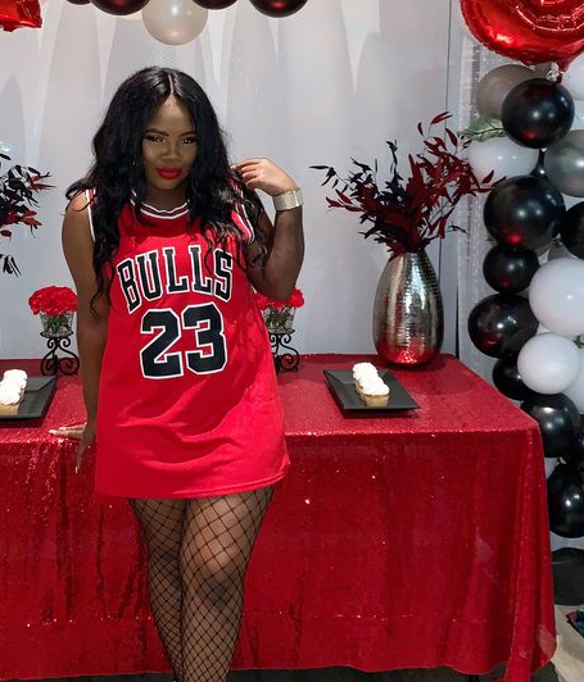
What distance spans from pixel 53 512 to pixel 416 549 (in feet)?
2.75

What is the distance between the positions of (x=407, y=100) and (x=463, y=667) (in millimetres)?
1554

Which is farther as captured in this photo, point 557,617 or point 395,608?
point 557,617

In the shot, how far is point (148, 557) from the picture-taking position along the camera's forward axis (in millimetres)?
2019

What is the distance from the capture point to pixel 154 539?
6.48 feet

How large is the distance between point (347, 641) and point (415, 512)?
1.16 feet

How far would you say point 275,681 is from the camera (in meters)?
2.47

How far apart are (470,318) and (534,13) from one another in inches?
34.4

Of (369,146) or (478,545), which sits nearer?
(478,545)

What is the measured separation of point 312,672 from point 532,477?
76 cm

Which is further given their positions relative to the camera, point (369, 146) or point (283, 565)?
point (369, 146)

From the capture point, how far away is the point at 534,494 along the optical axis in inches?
89.7

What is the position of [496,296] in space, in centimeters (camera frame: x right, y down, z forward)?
(55, -12, 268)

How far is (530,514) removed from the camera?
2.28 meters

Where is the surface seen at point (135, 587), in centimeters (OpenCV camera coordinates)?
(-36, 57, 227)

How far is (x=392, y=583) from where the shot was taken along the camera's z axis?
91.9 inches

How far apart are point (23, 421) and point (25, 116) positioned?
960 mm

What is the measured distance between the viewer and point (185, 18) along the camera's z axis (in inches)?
92.5

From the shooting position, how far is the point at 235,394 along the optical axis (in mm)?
1869

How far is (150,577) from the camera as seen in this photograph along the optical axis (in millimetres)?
2030

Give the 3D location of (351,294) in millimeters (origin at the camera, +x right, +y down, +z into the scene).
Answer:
(176, -142, 2955)
